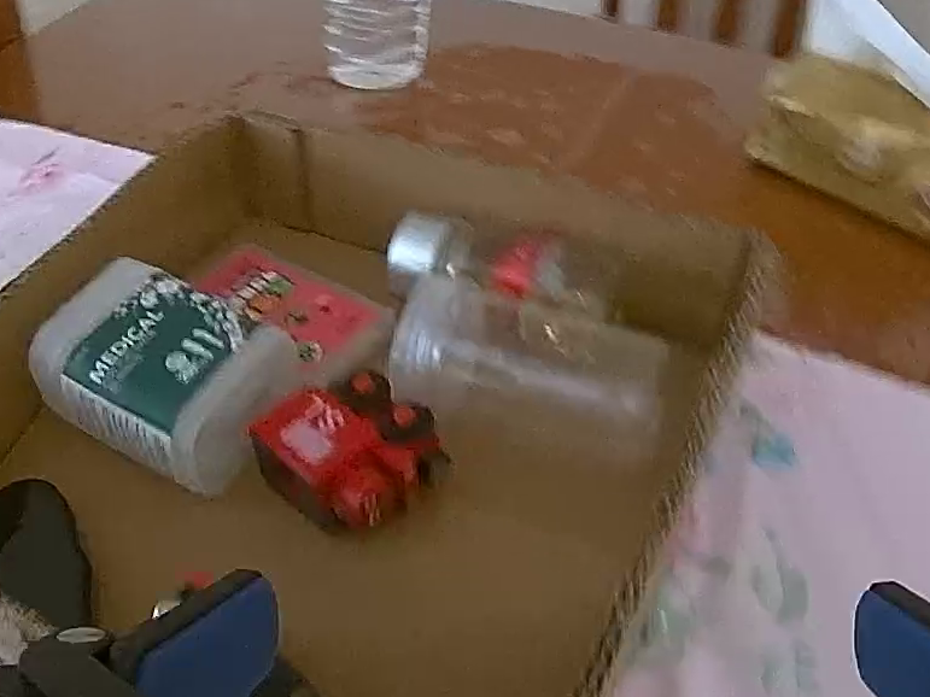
Measure the width of the red toy truck from the image.
a: 0.056 meters b: 0.038 meters
a

Using depth, how far is the cardboard box at (455, 640) from the red toy truck at (347, 455)?
a: 0.067 meters b: 0.031 meters c: 0.045 meters
a

How far from the camera would you say the cardboard box at (455, 640) is?
a: 0.136 meters b: 0.269 meters c: 0.531 meters
b

How far away from the viewer does the red toy truck sit?
a: 0.149 meters b: 0.277 meters c: 0.516 meters d: 0.961 meters
b

